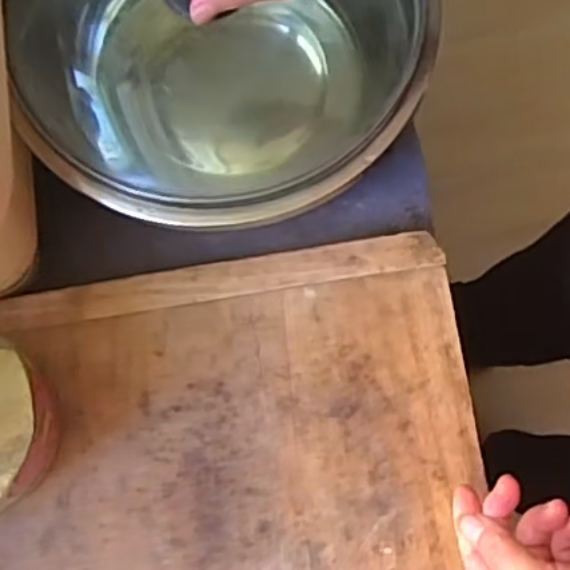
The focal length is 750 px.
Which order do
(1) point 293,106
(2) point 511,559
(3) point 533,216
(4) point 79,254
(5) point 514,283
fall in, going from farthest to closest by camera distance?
1. (3) point 533,216
2. (5) point 514,283
3. (1) point 293,106
4. (4) point 79,254
5. (2) point 511,559

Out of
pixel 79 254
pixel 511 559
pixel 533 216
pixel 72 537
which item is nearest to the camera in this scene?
pixel 511 559

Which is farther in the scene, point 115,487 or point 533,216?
point 533,216

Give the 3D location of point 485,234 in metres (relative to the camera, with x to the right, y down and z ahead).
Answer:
(0.365, -0.092, 1.357)

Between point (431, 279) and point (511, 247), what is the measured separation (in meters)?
0.90

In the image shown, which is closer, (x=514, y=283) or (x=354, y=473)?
(x=354, y=473)

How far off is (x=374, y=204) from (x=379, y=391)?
5.66 inches

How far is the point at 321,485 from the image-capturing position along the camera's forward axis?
1.585 ft

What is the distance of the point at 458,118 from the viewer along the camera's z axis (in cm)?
141.5

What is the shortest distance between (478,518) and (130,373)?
0.804 ft

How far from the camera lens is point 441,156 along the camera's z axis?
1396 mm

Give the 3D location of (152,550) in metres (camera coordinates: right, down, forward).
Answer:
(-0.084, 0.169, 0.480)

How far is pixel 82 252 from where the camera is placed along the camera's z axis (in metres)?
0.55

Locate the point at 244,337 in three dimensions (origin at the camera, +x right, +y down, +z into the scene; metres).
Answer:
(-0.026, 0.035, 0.509)

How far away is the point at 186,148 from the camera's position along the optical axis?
0.57 meters

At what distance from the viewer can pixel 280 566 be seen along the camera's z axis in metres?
0.47

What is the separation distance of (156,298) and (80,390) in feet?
0.26

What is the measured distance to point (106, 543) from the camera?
48.0 cm

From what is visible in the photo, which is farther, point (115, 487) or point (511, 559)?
point (115, 487)

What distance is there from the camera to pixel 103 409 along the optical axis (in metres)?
0.50

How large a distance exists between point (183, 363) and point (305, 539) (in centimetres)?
13.9

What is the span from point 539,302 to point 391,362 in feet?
1.03

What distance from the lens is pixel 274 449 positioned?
0.49 metres
